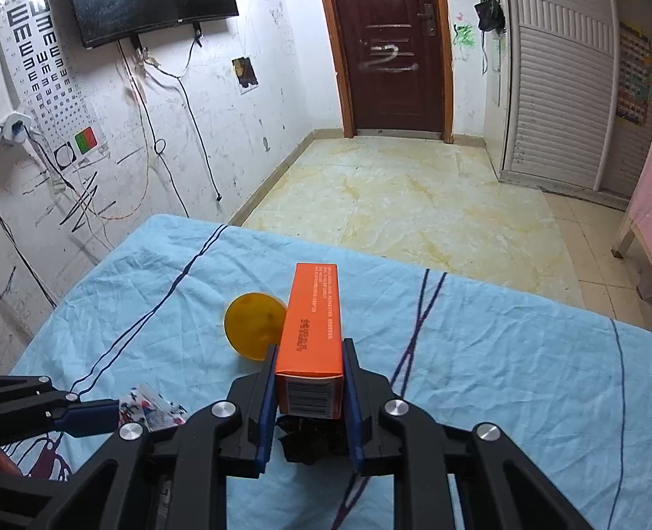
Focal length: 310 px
Give the depth of pixel (151, 213) relative to the camera.
Around 106.0 centimetres.
What is the direct line distance between pixel (255, 171) and pixel (313, 145)?
Somewhere around 84.2 centimetres.
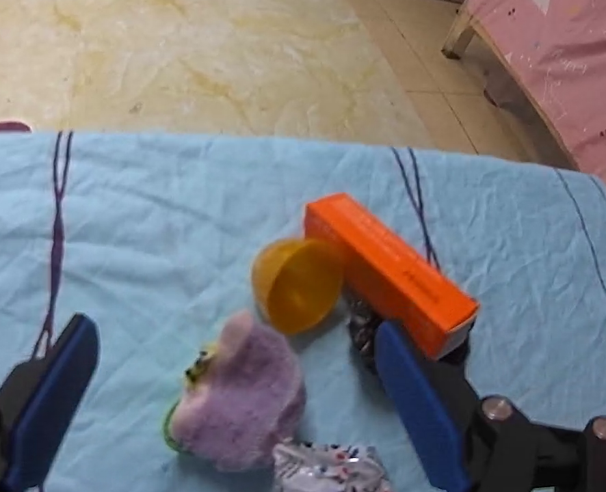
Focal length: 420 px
Give the depth of pixel (372, 40) relative to the camera.
Around 164.8 centimetres.
What is the direct line distance between pixel (133, 190) and pixel (338, 206)?
Somewhere around 10.6 centimetres.
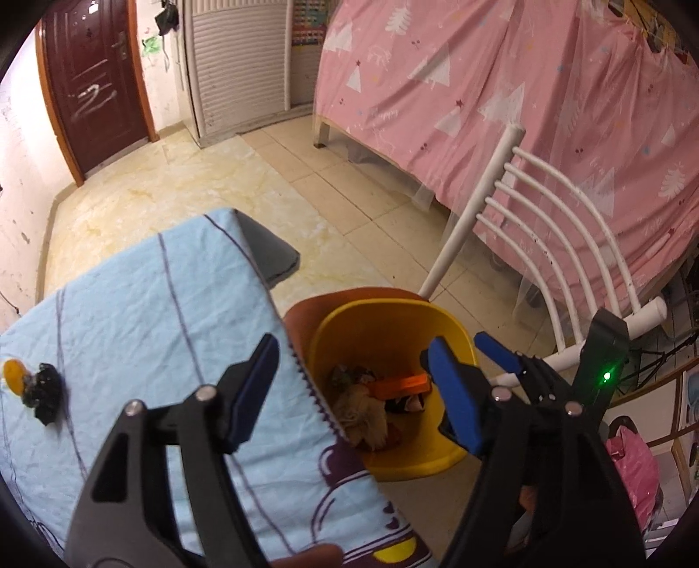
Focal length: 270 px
Give the depth of pixel (258, 65) relative to the camera.
Around 140.5 centimetres.
What is the direct line distance between pixel (488, 215) and pixel (137, 178)?
Somewhere around 221.5 centimetres.
